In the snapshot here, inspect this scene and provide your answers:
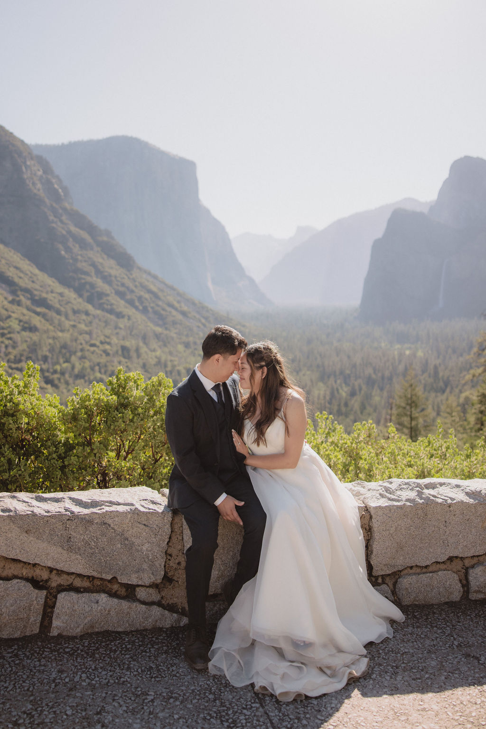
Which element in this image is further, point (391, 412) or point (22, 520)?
point (391, 412)

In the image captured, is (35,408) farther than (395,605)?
Yes

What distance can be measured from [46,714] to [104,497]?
109cm

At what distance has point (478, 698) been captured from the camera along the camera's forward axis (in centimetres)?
233

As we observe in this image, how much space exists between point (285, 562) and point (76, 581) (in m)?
1.25

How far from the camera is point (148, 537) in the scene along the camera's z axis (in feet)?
9.30

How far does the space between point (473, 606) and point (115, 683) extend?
8.09 feet

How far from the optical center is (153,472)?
5.00 metres

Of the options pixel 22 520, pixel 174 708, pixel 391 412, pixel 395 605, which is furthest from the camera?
pixel 391 412

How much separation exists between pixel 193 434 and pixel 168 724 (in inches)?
59.8

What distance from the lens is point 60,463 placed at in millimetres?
4230

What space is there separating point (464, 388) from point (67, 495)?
7832 cm

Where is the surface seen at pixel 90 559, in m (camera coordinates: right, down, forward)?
(-0.90, 1.16, 2.73)

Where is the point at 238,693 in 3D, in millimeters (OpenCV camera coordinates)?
(-23, 1681, 2352)

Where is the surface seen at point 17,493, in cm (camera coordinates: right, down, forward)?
(-136, 78, 278)

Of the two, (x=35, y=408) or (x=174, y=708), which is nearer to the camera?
(x=174, y=708)

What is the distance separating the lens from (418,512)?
3193 mm

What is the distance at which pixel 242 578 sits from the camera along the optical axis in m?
2.84

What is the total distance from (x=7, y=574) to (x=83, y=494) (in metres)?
0.59

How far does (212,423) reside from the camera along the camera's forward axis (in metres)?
3.08

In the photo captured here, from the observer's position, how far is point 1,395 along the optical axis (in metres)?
3.93

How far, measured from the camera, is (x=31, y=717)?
2084 millimetres

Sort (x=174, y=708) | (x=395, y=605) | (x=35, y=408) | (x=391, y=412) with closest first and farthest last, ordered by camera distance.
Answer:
(x=174, y=708) < (x=395, y=605) < (x=35, y=408) < (x=391, y=412)
